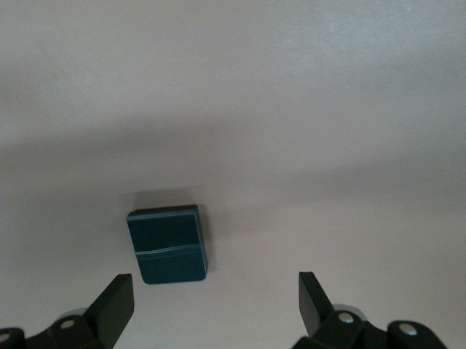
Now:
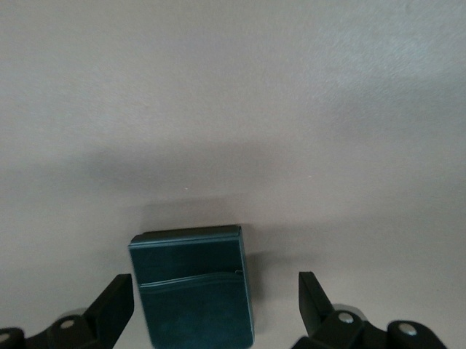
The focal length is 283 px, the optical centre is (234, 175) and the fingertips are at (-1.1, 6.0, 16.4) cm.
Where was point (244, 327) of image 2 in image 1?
[199, 267]
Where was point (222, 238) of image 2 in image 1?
[185, 213]
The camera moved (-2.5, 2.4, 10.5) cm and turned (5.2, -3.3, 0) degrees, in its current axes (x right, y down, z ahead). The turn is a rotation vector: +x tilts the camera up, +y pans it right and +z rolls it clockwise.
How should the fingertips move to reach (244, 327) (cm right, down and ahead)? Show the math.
Same point in image 1: (199, 267)
Lens distortion: small, but there's too little parallax to triangulate reliably
Depth by eye ≈ 17.6 cm
Right of the camera = (x − centre x) × depth / focal length = (244 − 234) × 17.6 / 283 = 0.6 cm
Down from the camera = (y − centre y) × depth / focal length = (327 − 175) × 17.6 / 283 = 9.5 cm
From the fingertips = (right, down, depth) − fingertips = (0.6, 9.5, 17.6) − (-1.1, 6.0, 16.4) = (1.7, 3.5, 1.2) cm
Between the fingers? no
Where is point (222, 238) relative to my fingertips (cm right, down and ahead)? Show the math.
Same point in image 1: (185, 213)
Lens distortion: small
Without the rotation = (185, 213) rotated by (-5.2, 3.3, 0) degrees = (201, 239)
Parallax in x = 201 − 222 = -21 px
Pixels from centre = 201 − 234 = -33 px
Depth = (focal length × move right − pixels from centre × move ahead) / parallax = (283 × (-2.5) − (-33) × 10.5) / (-21) = (-707.5 − (-346.5)) / (-21) = -361 / (-21) = 17.2 cm
Right of the camera = (x − centre x) × depth / focal length = (222 − 234) × 17.2 / 283 = -0.7 cm
Down from the camera = (y − centre y) × depth / focal length = (238 − 175) × 17.2 / 283 = 3.8 cm
From the fingertips = (right, down, depth) − fingertips = (-0.7, 3.8, 17.2) − (-1.1, 6.0, 16.4) = (0.4, -2.2, 0.8) cm
Between the fingers? no
